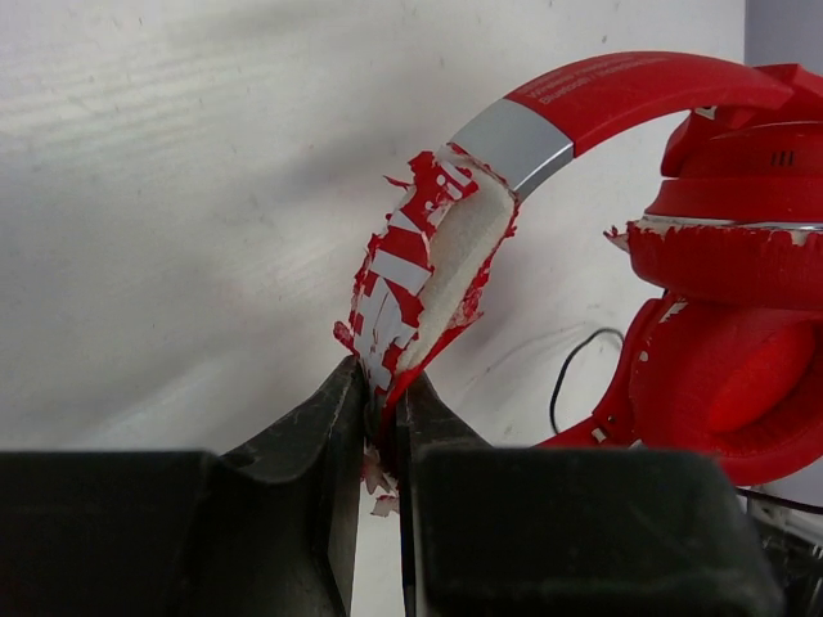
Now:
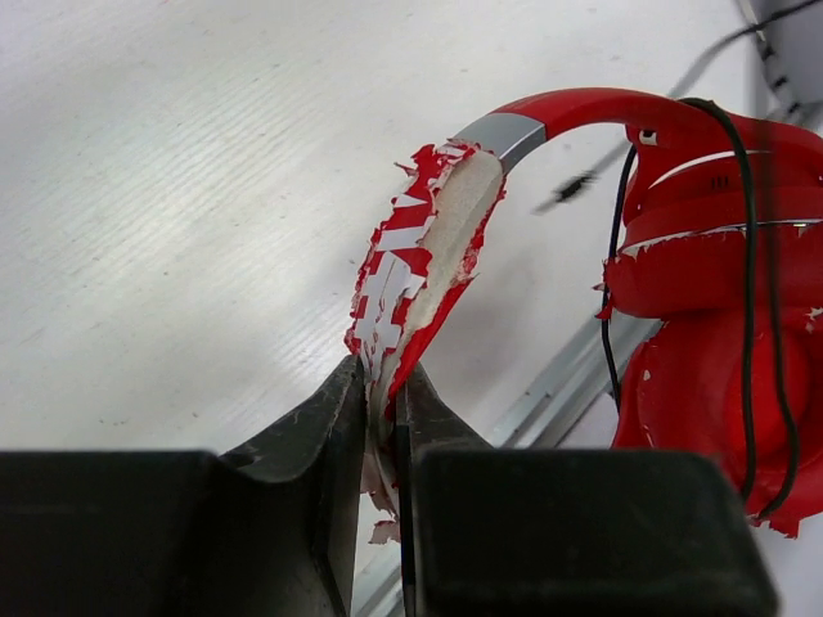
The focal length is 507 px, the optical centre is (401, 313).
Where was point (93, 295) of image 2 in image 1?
hidden
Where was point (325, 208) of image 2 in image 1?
hidden
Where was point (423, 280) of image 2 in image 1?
moved
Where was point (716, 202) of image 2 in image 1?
moved
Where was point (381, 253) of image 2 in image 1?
moved
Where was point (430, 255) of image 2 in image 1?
moved
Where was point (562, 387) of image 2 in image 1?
hidden
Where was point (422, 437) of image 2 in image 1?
on the gripper
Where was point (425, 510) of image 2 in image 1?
on the gripper
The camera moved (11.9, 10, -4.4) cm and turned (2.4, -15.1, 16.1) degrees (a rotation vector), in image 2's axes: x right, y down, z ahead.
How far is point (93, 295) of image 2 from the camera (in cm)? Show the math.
Same point in image 1: hidden, so can't triangulate
Depth ≈ 23.2 cm
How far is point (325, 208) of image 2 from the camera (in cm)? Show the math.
Same point in image 1: hidden, so can't triangulate
Depth ≈ 27.7 cm
